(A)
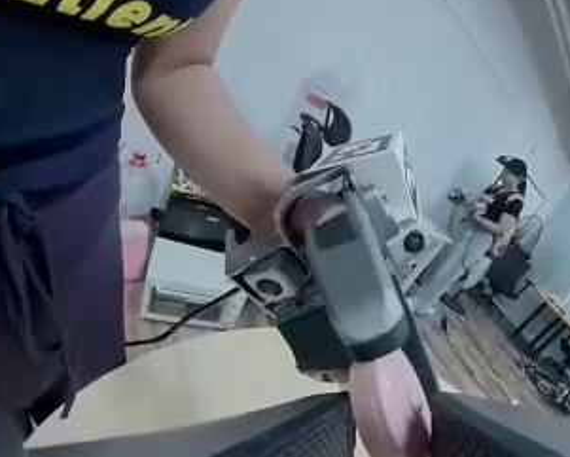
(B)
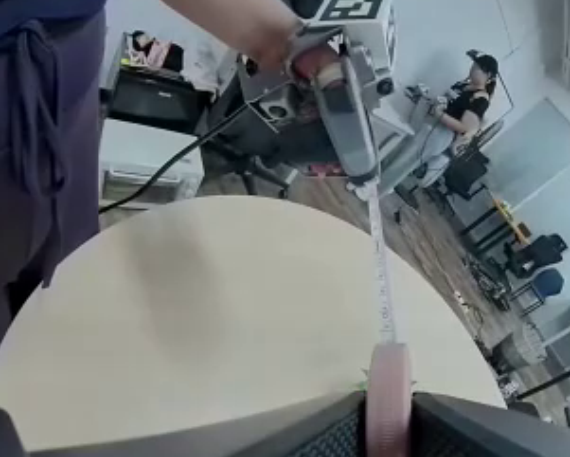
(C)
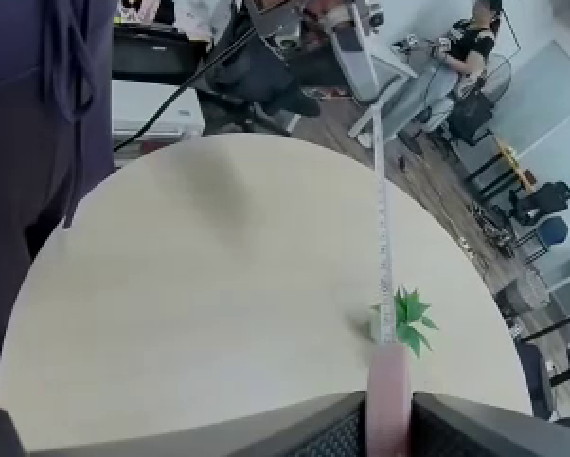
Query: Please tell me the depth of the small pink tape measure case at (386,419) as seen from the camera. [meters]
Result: 0.08m
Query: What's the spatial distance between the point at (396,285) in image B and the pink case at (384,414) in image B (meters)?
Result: 0.62m
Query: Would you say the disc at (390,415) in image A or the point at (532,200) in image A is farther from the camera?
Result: the point at (532,200) in image A
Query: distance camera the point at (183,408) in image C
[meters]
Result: 0.28m
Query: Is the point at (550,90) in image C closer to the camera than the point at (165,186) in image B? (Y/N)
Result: N
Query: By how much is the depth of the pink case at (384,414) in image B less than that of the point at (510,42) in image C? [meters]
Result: 2.34m
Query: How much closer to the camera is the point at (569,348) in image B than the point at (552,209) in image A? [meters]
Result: 0.61m
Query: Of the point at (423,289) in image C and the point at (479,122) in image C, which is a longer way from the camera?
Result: the point at (479,122) in image C
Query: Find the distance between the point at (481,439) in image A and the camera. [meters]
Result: 0.05m
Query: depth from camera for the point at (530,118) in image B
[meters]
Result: 3.14m
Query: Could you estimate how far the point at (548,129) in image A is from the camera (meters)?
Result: 2.45m
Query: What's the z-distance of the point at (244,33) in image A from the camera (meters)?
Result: 1.42m
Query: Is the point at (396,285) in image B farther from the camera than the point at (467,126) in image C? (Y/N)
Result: N
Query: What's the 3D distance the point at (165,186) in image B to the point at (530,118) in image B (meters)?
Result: 4.76m
